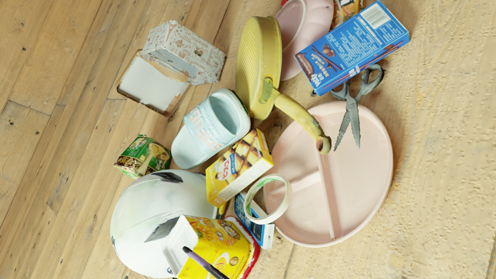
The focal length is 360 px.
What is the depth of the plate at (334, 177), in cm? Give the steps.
Edges: (328, 102), (327, 246)
Physical size ≈ 22.1 cm
Size in the image = sqrt((328 - 327)^2 + (246 - 102)^2) = 144 px
Depth = focal length * physical size / size in the image = 360 * 22.1 / 144 = 55.3 cm
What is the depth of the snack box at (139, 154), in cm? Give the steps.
Edges: (131, 142), (168, 168)
Physical size ≈ 11.7 cm
Size in the image = sqrt((168 - 131)^2 + (168 - 142)^2) = 45 px
Depth = focal length * physical size / size in the image = 360 * 11.7 / 45 = 93.6 cm
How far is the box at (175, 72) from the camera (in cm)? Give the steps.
Edges: (197, 35), (151, 109)
Physical size ≈ 22.7 cm
Size in the image = sqrt((197 - 151)^2 + (109 - 35)^2) = 87 px
Depth = focal length * physical size / size in the image = 360 * 22.7 / 87 = 93.9 cm
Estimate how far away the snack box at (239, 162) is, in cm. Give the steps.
Edges: (206, 192), (267, 144)
Physical size ≈ 14.1 cm
Size in the image = sqrt((267 - 206)^2 + (192 - 144)^2) = 78 px
Depth = focal length * physical size / size in the image = 360 * 14.1 / 78 = 65.1 cm
